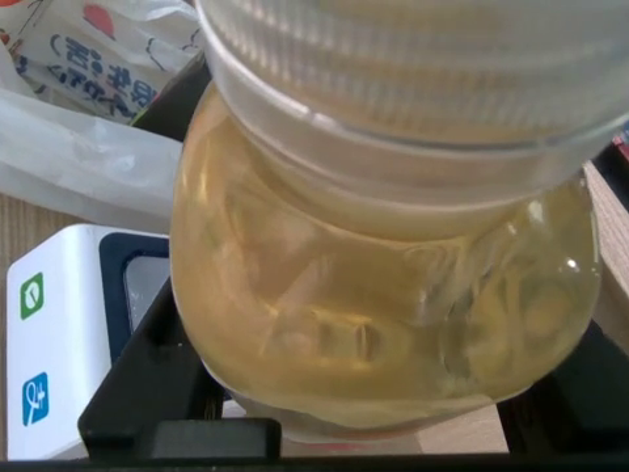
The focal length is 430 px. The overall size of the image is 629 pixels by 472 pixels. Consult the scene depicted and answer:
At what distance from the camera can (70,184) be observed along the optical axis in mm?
216

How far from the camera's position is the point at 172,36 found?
373 millimetres

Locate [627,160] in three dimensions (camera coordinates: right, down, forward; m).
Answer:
(1.220, -0.295, 1.672)

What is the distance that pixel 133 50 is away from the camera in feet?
1.176

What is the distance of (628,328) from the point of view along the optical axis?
26.2cm

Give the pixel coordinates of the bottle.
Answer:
(388, 262)

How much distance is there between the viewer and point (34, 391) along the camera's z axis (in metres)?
0.173

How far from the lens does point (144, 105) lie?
0.363 m

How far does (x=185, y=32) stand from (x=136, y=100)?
0.076 meters

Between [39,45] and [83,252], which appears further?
[39,45]

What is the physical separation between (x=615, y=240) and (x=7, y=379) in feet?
1.098

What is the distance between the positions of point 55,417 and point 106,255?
0.070 m

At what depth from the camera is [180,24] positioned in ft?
1.215

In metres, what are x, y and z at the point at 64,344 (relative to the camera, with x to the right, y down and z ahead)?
(-0.103, 0.045, 0.174)

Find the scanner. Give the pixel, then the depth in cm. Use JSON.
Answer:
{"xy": [74, 327], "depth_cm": 17.5}

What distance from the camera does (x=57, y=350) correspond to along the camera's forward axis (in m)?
0.174

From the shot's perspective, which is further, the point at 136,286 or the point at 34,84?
the point at 34,84

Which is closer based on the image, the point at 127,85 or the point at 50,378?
the point at 50,378

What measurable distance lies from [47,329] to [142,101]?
0.239 metres
